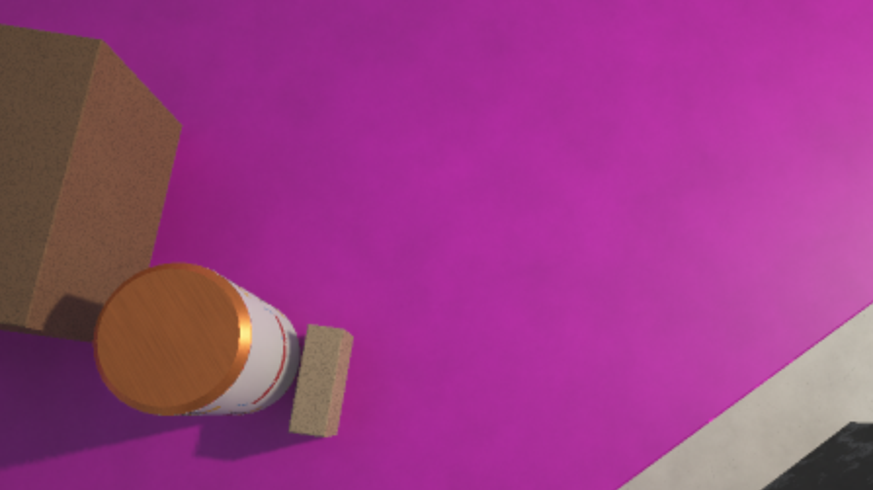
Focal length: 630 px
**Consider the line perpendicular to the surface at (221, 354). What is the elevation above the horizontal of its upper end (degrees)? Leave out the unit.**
90

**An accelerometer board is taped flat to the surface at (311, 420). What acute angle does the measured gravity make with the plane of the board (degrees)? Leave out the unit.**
90

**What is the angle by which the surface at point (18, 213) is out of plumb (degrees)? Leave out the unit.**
90

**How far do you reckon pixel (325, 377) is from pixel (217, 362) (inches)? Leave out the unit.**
3.1

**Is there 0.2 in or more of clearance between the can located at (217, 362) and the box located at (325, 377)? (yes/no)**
Yes

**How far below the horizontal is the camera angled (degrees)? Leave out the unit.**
75

